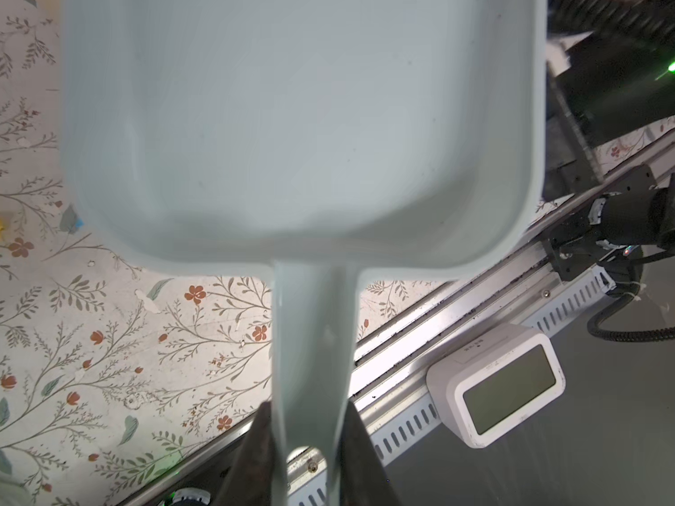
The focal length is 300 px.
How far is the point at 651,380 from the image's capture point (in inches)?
19.00

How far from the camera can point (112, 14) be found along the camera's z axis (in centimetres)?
8.2

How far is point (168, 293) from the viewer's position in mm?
292

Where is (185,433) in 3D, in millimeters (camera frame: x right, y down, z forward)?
(-157, 173, 296)

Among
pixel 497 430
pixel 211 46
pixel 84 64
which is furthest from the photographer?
pixel 497 430

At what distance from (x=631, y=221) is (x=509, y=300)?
0.534ft

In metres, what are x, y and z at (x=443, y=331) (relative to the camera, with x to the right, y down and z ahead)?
(0.128, 0.090, 0.388)

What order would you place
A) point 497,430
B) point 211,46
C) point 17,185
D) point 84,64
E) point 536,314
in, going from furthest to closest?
point 536,314, point 497,430, point 17,185, point 211,46, point 84,64

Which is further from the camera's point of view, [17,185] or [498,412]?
[498,412]

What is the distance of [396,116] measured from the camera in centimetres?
10.4

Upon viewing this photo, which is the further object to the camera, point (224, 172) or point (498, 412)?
point (498, 412)

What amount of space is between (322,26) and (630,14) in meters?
0.147

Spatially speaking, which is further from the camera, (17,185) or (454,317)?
(454,317)

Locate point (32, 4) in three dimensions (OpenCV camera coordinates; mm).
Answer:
(-297, -228, 256)

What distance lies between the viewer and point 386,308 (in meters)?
0.363

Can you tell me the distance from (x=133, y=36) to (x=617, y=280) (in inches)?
23.33

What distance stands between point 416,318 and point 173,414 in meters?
0.284

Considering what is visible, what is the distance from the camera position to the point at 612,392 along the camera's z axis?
46.3cm

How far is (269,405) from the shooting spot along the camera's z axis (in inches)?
3.40

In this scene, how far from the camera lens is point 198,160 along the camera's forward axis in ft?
0.310

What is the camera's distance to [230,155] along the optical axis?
97mm

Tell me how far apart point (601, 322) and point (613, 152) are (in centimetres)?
22.3

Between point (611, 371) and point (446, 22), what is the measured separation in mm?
542
